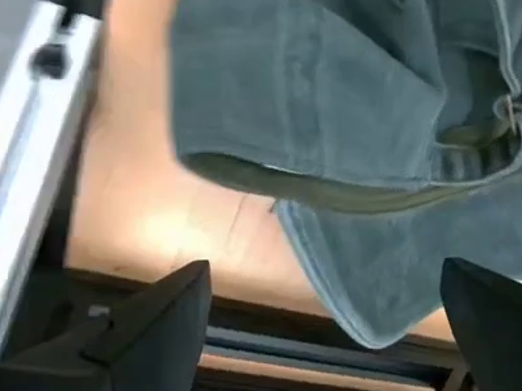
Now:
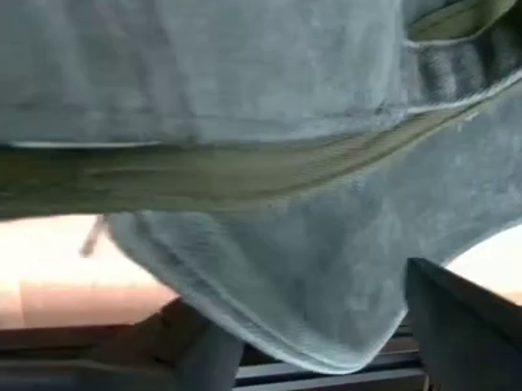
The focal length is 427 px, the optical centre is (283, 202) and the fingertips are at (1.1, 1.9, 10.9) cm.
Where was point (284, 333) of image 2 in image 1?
[337, 296]
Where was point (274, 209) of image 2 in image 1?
[344, 221]
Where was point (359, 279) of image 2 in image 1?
[385, 284]
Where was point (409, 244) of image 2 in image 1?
[425, 269]
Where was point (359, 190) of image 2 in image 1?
[392, 225]
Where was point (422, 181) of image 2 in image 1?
[436, 229]
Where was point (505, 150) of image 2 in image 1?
[497, 221]
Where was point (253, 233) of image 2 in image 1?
[331, 230]
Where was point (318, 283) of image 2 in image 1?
[359, 275]
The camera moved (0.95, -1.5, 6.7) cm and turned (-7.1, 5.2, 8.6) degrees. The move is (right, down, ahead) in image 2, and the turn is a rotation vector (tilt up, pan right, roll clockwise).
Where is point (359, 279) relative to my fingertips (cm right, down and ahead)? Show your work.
In image 1: (385, 284)
Lens distortion: small
With the camera's turn undone = (385, 284) rotated by (7.1, -5.2, -8.6) degrees = (351, 217)
Parallax in y = 217 − 279 = -62 px
Pixels from centre = 217 − 202 = 15 px
Depth = (focal length × move down − pixels from centre × move ahead) / parallax = (427 × (-1.5) − 15 × 6.7) / (-62) = (-640.5 − 100.5) / (-62) = -741 / (-62) = 12.0 cm
Right of the camera = (x − centre x) × depth / focal length = (359 − 283) × 12.0 / 427 = 2.1 cm
Down from the camera = (y − centre y) × depth / focal length = (279 − 202) × 12.0 / 427 = 2.2 cm
From the fingertips = (right, down, depth) − fingertips = (2.1, 2.2, 12.0) − (1.1, 1.9, 10.9) = (1.0, 0.3, 1.1) cm
Between the fingers? maybe
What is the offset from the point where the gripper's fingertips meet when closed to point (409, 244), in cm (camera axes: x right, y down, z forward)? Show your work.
In image 1: (425, 269)
Lens distortion: small
With the camera's turn undone = (425, 269) rotated by (7.1, -5.2, -8.6) degrees = (386, 196)
Parallax in y = 196 − 244 = -48 px
Pixels from centre = 196 − 202 = -6 px
Depth = (focal length × move down − pixels from centre × move ahead) / parallax = (427 × (-1.5) − (-6) × 6.7) / (-48) = (-640.5 − (-40.2)) / (-48) = -600.3 / (-48) = 12.5 cm
Right of the camera = (x − centre x) × depth / focal length = (409 − 283) × 12.5 / 427 = 3.7 cm
Down from the camera = (y − centre y) × depth / focal length = (244 − 202) × 12.5 / 427 = 1.2 cm
From the fingertips = (right, down, depth) − fingertips = (3.7, 1.2, 12.5) − (1.1, 1.9, 10.9) = (2.6, -0.7, 1.6) cm
Between the fingers? no
